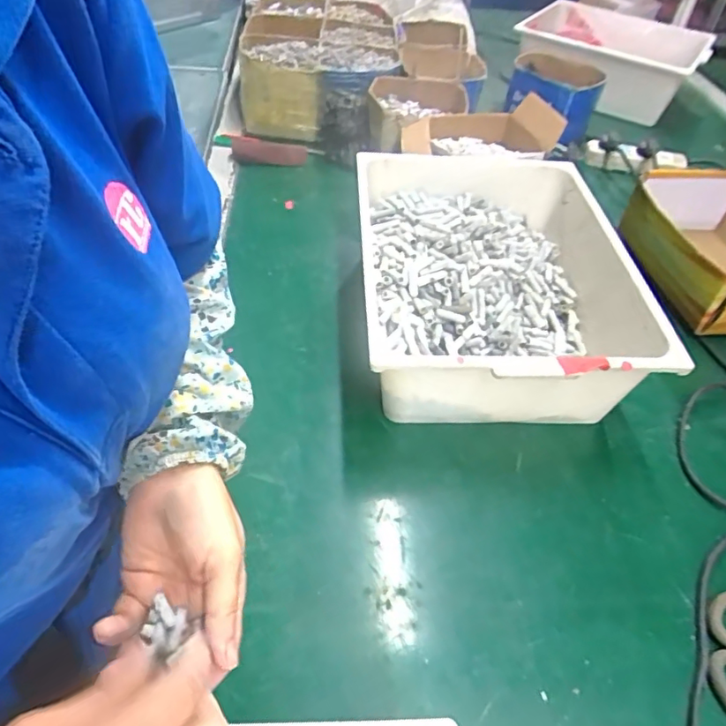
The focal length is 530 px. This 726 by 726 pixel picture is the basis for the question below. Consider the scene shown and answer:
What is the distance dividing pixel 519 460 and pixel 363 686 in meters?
0.244

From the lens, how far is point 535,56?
112.4 cm

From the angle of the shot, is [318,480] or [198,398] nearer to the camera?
[198,398]

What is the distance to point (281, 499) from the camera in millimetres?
482

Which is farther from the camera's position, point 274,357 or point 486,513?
point 274,357

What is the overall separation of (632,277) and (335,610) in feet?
1.412

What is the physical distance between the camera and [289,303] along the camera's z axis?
2.167 ft

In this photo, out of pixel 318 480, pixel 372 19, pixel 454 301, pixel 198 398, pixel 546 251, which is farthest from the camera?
pixel 372 19

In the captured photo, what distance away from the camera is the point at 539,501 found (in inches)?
19.27

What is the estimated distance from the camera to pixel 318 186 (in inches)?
34.60

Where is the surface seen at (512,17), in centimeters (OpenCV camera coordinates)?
(45.2, -104.1, 160.4)

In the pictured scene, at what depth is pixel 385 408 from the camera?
1.792 ft

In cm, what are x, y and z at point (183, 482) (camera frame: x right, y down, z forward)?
(-10.1, 6.7, 29.7)

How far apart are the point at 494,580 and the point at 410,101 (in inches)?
29.64

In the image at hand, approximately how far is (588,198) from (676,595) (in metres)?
0.449

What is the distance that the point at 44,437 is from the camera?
0.663 feet

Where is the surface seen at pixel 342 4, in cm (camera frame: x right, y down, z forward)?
(-4.3, -75.3, 112.1)

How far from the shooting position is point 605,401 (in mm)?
508

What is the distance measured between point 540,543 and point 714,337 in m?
0.359

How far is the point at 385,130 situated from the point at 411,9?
1.940 feet

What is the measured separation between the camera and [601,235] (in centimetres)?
61.5

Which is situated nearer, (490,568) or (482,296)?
(490,568)

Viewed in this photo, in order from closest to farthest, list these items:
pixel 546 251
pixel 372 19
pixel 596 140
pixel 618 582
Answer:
pixel 618 582, pixel 546 251, pixel 596 140, pixel 372 19
